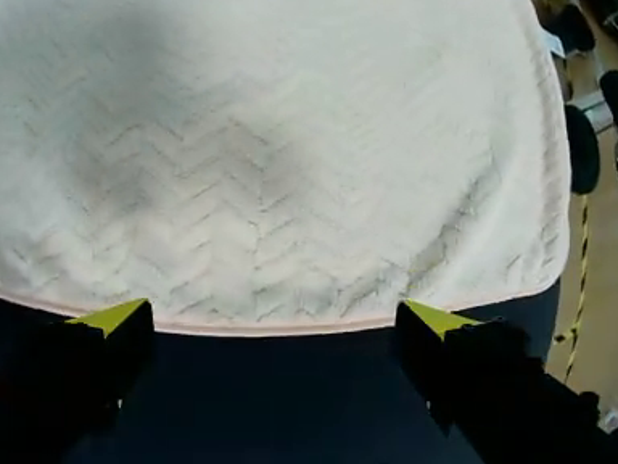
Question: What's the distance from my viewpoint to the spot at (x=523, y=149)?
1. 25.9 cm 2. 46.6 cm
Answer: 1

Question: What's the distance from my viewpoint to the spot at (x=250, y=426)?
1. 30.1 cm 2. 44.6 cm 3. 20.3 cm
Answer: 3

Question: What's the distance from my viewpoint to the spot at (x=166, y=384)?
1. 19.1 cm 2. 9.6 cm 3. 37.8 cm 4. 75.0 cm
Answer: 1

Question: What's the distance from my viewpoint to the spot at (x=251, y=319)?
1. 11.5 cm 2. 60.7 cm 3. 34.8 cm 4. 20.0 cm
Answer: 4

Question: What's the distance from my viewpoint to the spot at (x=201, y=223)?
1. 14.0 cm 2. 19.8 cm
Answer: 2

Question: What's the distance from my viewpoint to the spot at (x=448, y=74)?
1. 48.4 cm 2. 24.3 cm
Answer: 2

